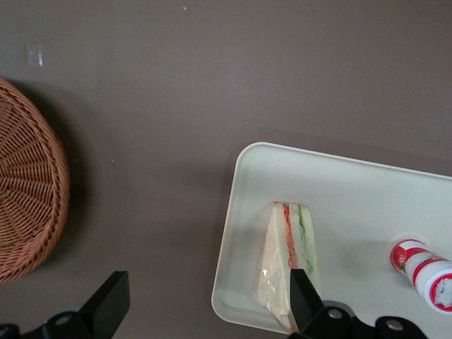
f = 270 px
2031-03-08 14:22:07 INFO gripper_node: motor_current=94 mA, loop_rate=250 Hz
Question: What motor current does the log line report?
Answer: The log line reports a motor current of 94 mA.

Question: In which lateral direction, left or right, does the reddish-brown wicker basket at (28,191) sit relative to the gripper? Reply in plain English.
Answer: With respect to the fingers, the reddish-brown wicker basket at (28,191) is located on the left.

Question: For alignment with the spot at (424,272), how should the TCP move across and up or down in its own frame? A rough figure will do. Reply in plain English.
Answer: Lining up the fingers on the spot at (424,272) means moving them 0.23 m to the right and 0.08 m down.

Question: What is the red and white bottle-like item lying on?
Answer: It is lying on a pale, whitish tray.

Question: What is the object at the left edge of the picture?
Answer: A brown wicker basket.

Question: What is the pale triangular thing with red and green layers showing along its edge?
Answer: It is a sandwich.

